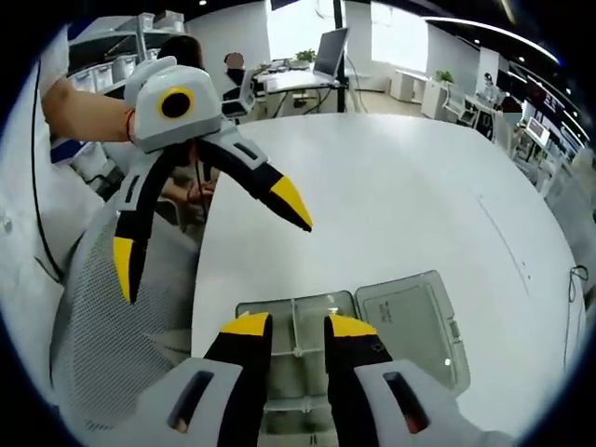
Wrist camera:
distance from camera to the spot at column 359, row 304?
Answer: 7.1 inches
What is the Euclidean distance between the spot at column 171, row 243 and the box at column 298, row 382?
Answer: 9.6 inches
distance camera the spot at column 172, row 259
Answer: 9.3 inches
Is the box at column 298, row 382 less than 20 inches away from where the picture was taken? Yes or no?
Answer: Yes
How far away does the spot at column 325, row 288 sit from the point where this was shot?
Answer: 9.1 inches
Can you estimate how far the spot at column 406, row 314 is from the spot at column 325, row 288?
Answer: 4.0 inches
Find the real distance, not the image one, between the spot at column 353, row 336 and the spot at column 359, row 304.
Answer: 4.3 inches
